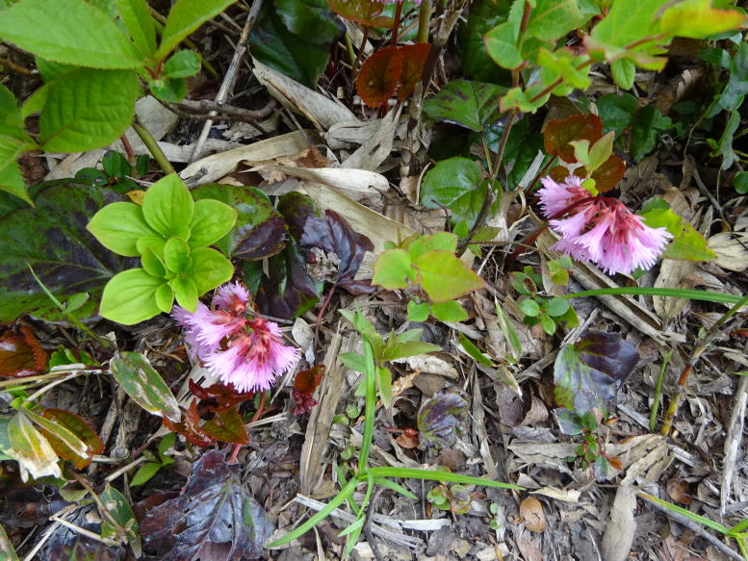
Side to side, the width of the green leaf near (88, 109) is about 3.3 centimetres.
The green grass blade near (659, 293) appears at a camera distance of 33.7 centimetres.
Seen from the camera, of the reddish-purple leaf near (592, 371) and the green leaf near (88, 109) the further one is the reddish-purple leaf.
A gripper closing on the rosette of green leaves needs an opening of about 6.2 centimetres.
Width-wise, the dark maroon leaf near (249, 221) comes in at 4.3 centimetres.
